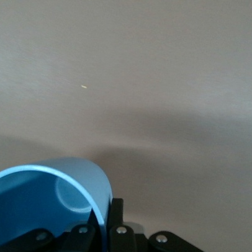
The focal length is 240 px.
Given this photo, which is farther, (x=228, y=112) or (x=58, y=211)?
(x=228, y=112)

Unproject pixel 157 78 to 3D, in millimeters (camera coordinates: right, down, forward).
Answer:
(35, -53, 270)

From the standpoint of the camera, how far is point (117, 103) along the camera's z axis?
0.882 feet

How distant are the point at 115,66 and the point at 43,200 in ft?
0.505

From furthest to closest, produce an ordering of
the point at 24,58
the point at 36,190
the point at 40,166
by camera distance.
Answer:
1. the point at 24,58
2. the point at 36,190
3. the point at 40,166

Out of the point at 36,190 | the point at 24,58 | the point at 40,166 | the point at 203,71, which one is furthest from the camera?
the point at 203,71

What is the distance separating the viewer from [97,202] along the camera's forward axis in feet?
0.426

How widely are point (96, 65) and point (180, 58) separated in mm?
94

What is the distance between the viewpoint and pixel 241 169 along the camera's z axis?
0.293 metres

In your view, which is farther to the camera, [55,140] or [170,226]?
[170,226]

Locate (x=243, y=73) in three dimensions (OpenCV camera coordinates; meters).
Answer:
(0.136, -0.061, 0.280)

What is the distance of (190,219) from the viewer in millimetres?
293

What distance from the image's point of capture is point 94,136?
0.270 meters

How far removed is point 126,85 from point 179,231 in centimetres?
18.8

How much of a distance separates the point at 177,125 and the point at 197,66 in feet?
0.231

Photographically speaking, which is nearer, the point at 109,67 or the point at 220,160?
the point at 109,67

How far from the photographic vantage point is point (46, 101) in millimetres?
261

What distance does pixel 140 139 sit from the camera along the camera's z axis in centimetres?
27.6

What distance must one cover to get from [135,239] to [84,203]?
0.402 ft

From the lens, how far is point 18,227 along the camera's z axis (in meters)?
0.170

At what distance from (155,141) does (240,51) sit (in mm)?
142

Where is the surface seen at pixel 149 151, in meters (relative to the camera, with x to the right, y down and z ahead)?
(0.027, 0.030, 0.279)

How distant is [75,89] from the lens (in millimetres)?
263
